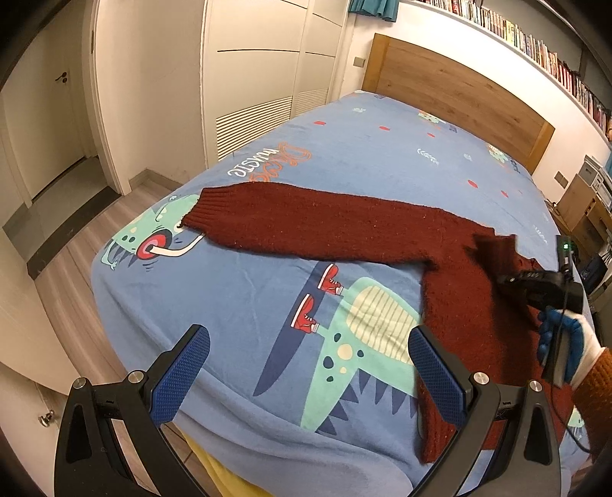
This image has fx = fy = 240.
<question>Please tell me the depth of point (x=317, y=140) as seen from the camera. In cm, please. Roughly is fine. Reply in plain English.</question>
<answer>Close to 59 cm.</answer>
<question>Which is nearer to us in this shot, point (x=498, y=322) or point (x=346, y=374)? Reply in plain English.</question>
<answer>Should be point (x=346, y=374).</answer>
<question>With point (x=339, y=304) as zero, what's the depth of point (x=328, y=214)? In cm, please. Roughly is fine. Reply in plain English.</question>
<answer>Point (x=328, y=214) sits 9 cm further back.</answer>
<question>How far away from the viewer does point (x=320, y=281) sit? In cm, please. Roughly is fine. Reply in plain English.</question>
<answer>31 cm from the camera.</answer>
<question>Tell me the distance between point (x=328, y=214) and point (x=320, y=281). In cm, please. Roughly is fine. Reply in plain English.</question>
<answer>About 12 cm.</answer>
<question>How far from the camera would you say point (x=276, y=215) is? In cm, please. Roughly is fine. Reply in plain English.</question>
<answer>37 cm, roughly.</answer>
<question>How far is point (x=339, y=304) to point (x=346, y=374)? In cm, please. Roughly is fine. Reply in plain English.</question>
<answer>My estimate is 9 cm.</answer>
